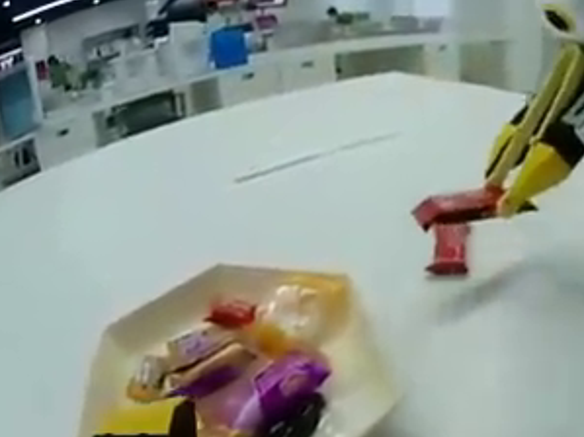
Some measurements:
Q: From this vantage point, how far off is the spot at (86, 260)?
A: Estimated at 47.5 centimetres.
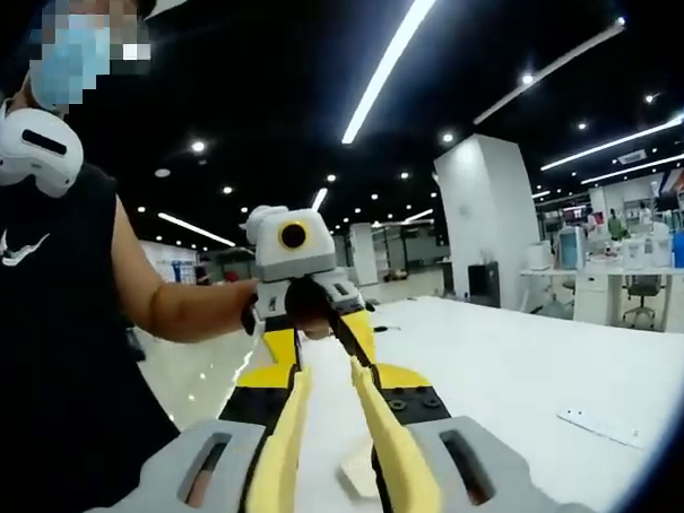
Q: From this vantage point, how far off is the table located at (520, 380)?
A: Estimated at 47.8 centimetres.
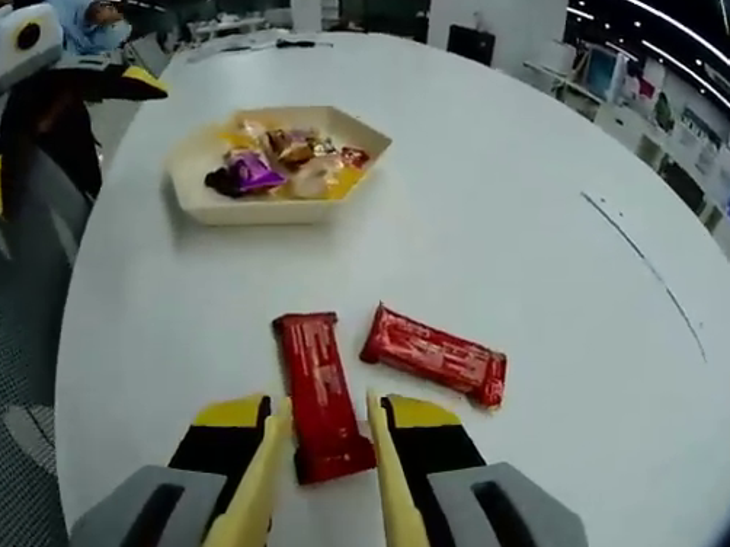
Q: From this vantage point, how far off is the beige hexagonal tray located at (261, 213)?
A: Estimated at 20.8 centimetres.
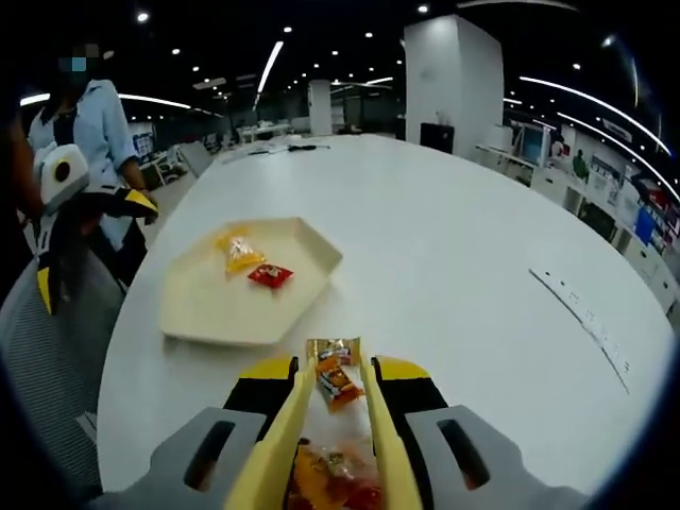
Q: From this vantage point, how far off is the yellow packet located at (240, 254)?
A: Estimated at 26.4 centimetres.
